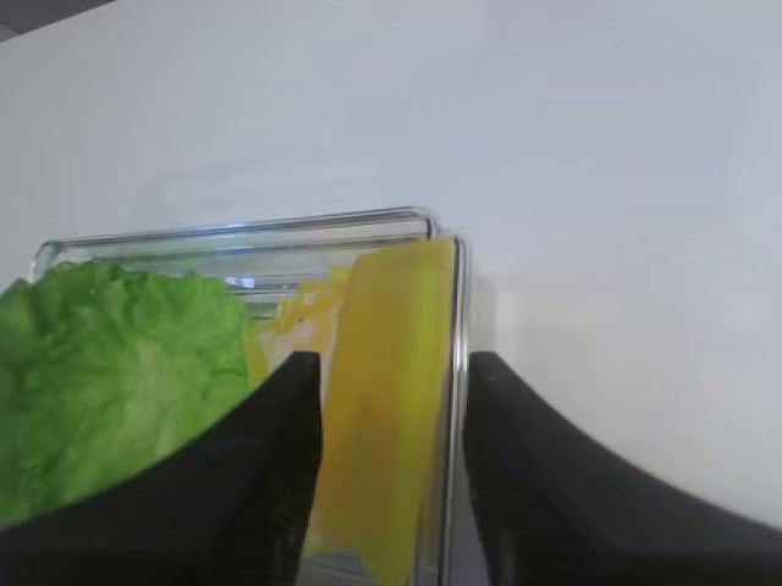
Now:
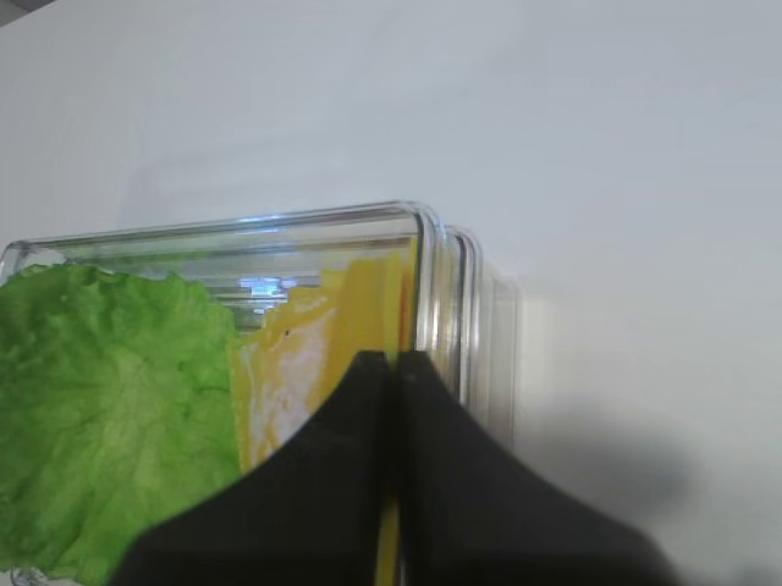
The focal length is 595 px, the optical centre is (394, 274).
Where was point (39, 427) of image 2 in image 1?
[67, 407]
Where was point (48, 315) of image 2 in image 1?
[77, 307]
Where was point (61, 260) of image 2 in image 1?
[88, 258]
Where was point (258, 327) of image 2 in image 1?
[270, 317]
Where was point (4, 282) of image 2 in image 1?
[40, 277]
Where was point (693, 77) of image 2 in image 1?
[636, 115]
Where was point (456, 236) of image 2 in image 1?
[453, 238]
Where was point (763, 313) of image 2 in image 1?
[690, 302]
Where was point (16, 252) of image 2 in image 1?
[50, 250]
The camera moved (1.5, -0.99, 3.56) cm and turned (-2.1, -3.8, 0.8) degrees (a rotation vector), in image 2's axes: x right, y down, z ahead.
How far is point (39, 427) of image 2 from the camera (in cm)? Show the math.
In image 1: (67, 407)
Lens distortion: small
Without the rotation = (67, 407) rotated by (2.1, 3.8, -0.8) degrees = (120, 384)
Disparity in x = 120 - 39 = 81 px
Pixels from centre = 120 - 394 = -274 px
Depth = (focal length * move right - pixels from centre * move ahead) / disparity = (595 * 1.5 - (-274) * 3.56) / 81 = (892.5 - (-975.44)) / 81 = 1867.94 / 81 = 23.1 cm
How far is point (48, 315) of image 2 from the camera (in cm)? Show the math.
In image 1: (77, 307)
Lens distortion: small
Without the rotation = (77, 307) rotated by (2.1, 3.8, -0.8) degrees = (127, 288)
Disparity in x = 127 - 48 = 79 px
Pixels from centre = 127 - 394 = -267 px
Depth = (focal length * move right - pixels from centre * move ahead) / disparity = (595 * 1.5 - (-267) * 3.56) / 79 = (892.5 - (-950.52)) / 79 = 1843.02 / 79 = 23.3 cm
